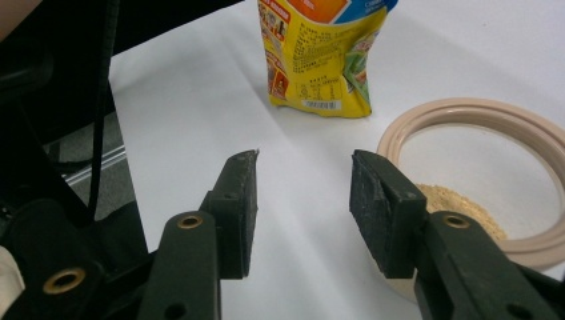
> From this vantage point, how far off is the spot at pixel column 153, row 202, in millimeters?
about 251 mm
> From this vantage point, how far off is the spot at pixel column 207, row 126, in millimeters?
about 291 mm
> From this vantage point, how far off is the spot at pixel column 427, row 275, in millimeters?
about 68 mm
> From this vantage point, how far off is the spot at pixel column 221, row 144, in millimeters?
about 273 mm
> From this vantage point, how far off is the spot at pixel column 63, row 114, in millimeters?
about 1106 mm
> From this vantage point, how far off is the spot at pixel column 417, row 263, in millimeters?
about 72 mm
